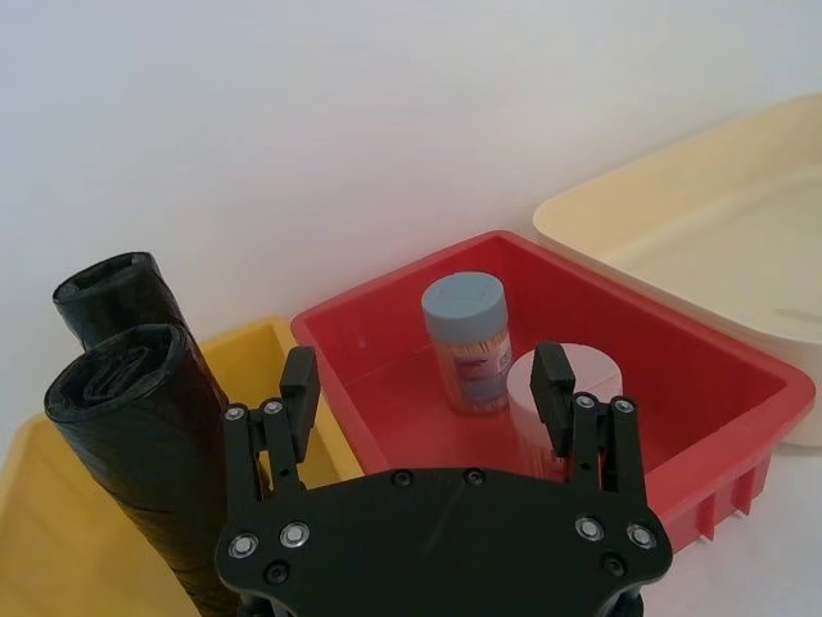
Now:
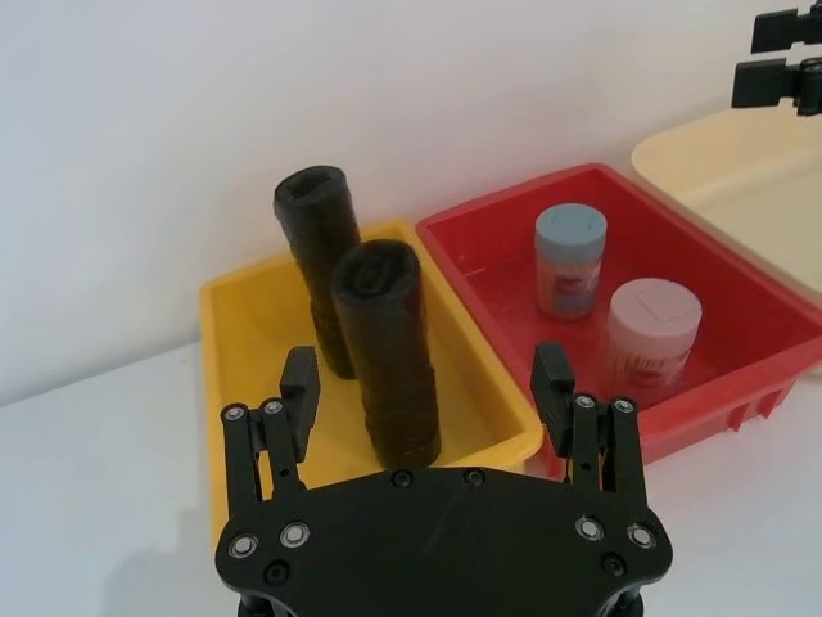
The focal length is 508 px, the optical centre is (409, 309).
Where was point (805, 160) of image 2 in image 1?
[722, 211]
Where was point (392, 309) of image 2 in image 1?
[133, 418]
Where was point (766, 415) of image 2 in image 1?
[745, 510]
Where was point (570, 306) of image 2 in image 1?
[483, 395]
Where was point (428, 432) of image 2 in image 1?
hidden
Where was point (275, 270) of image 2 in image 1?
hidden
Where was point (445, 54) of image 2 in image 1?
[304, 130]
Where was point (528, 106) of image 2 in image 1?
[413, 180]
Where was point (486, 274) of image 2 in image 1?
[388, 370]
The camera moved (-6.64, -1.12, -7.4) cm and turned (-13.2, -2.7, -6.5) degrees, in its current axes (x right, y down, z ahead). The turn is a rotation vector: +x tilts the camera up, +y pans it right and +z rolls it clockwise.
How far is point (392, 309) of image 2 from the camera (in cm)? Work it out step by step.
In image 1: (133, 418)
Lens distortion: small
Without the rotation = (133, 418) rotated by (13.2, 2.7, 6.5) degrees = (164, 269)
Disparity in x = 164 - 392 = -228 px
Pixels from centre = 164 - 409 = -245 px
Depth = (focal length · move right - pixels from centre · move ahead) / disparity = (508 · (-6.64) - (-245) · (-7.4)) / (-228) = (-3373.12 - 1813) / (-228) = -5186.12 / (-228) = 22.7 cm
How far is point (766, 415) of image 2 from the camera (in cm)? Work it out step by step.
In image 1: (745, 510)
Lens distortion: small
Without the rotation = (745, 510) rotated by (13.2, 2.7, 6.5) degrees = (738, 424)
Disparity in x = 738 - 766 = -28 px
Pixels from centre = 738 - 409 = 329 px
Depth = (focal length · move right - pixels from centre · move ahead) / disparity = (508 · (-6.64) - 329 · (-7.4)) / (-28) = (-3373.12 - (-2434.6)) / (-28) = -938.52 / (-28) = 33.5 cm
